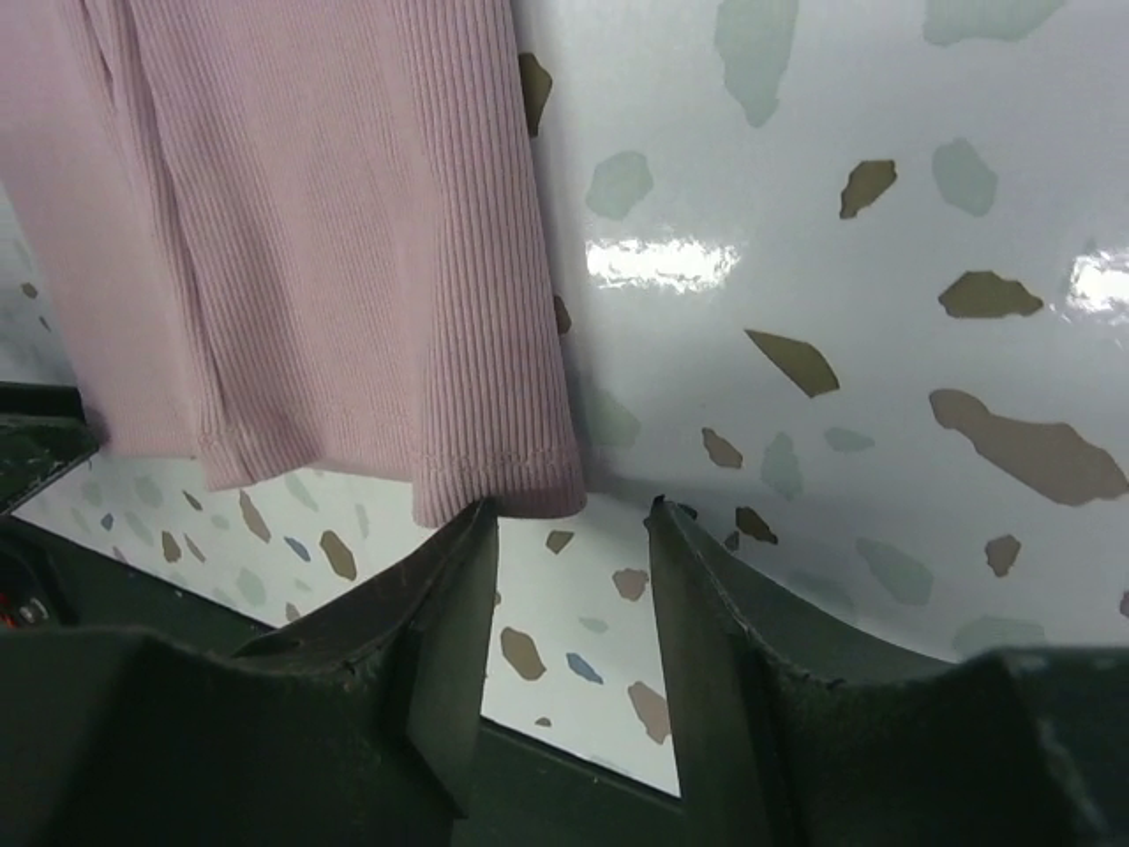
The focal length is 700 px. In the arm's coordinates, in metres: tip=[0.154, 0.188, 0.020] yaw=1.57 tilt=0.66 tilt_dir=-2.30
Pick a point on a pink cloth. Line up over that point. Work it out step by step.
Pink cloth: at (276, 198)
Where the gripper would land: (572, 517)
Gap right in the image ≈ -0.089 m
Gap up in the image ≈ 0.060 m
Image right, in the arm's axes = (cos(yaw), sin(yaw)) = (cos(1.57), sin(1.57)) = (0.001, 1.000)
Image up, in the arm's axes = (-sin(yaw), cos(yaw)) = (-1.000, 0.001)
Move = gap right × image right + gap up × image up = -0.089 × (0.001, 1.000) + 0.060 × (-1.000, 0.001) = (-0.060, -0.089) m
New position = tip + move = (0.154, 0.188) + (-0.060, -0.089) = (0.094, 0.099) m
Distance to move = √((-0.060)² + (-0.089)²) = 0.107 m
Lined up before the move (within 0.02 m)? 0.107 ≥ 0.02, so no
